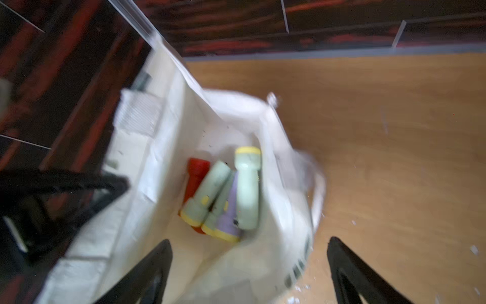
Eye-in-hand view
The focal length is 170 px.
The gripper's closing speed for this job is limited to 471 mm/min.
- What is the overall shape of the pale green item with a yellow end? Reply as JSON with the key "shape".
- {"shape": "cylindrical"}
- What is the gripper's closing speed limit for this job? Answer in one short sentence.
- The gripper's closing speed is limited to 471 mm/min.
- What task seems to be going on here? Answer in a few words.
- Picking items from or placing them into a bin
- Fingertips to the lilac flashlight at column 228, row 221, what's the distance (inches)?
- Around 7.9in.
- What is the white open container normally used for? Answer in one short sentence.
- It is normally used for holding and storing small items.
